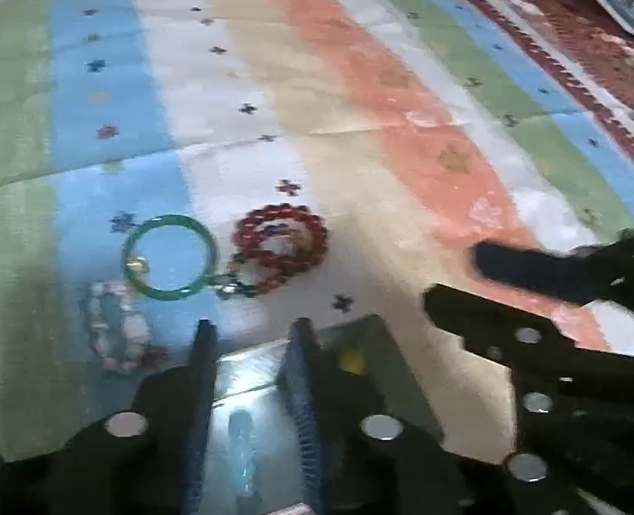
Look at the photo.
In this picture, how far from the camera is the spot at <499, 373>? I need it in centimetres. Tell me briefly. Answer: About 35.2cm.
In this picture, how far from the camera is the spot at <322, 74>? I need it in centimetres. Tell me briefly. Answer: About 52.5cm.
In this picture, how far from the camera is the spot at <67, 45>? I need it in centimetres. Tell me briefly. Answer: About 47.8cm.
In this picture, how far from the camera is the spot at <486, 410>? I need it in centimetres. Tell me briefly. Answer: About 33.0cm.
